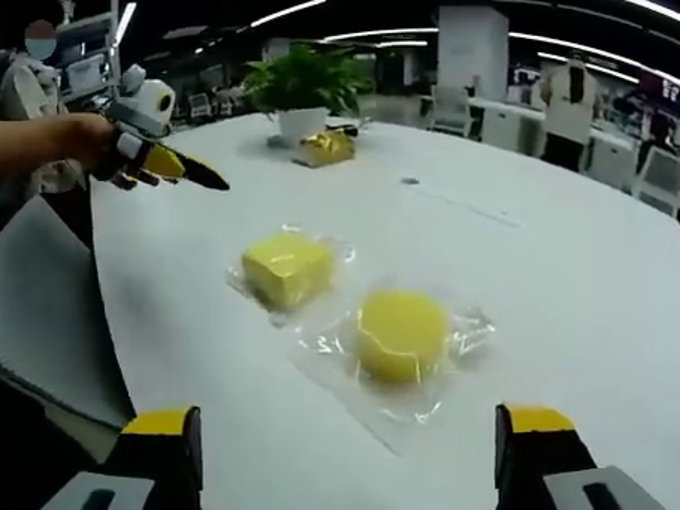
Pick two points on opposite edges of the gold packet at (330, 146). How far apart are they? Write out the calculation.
True size ~ 15.7 cm
Edge pixels: (292, 156), (352, 141)
Size in the image = sqrt((352 - 292)**2 + (156 - 141)**2) = 62 px
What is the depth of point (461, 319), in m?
0.31
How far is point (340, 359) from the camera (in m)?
0.28
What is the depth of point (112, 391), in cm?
23.1
